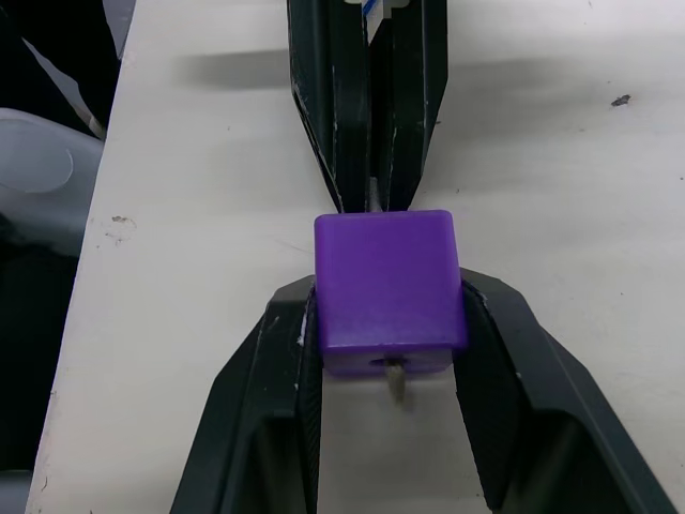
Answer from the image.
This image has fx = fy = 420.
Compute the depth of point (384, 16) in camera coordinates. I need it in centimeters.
9.5 centimeters.
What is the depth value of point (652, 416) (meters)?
0.091 meters, roughly.
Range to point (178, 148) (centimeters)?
Roughly 12.6 centimeters.
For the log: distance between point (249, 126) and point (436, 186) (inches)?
I get 2.3 inches.
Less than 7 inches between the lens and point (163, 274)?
Yep.
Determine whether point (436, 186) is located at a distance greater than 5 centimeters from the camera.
Yep.
